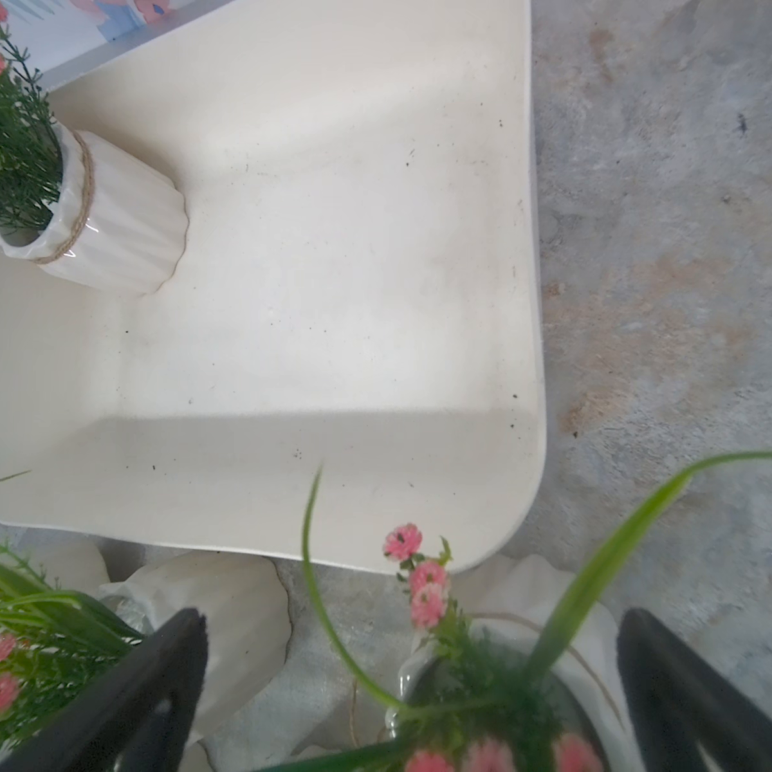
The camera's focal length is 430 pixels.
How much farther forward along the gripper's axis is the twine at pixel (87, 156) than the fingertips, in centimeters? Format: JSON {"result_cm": 22.0}
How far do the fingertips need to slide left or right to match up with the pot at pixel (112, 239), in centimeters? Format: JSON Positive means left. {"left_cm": 19.7}
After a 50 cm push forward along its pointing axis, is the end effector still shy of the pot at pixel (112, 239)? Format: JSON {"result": false}
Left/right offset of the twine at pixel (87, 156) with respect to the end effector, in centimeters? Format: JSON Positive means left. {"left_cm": 19.8}
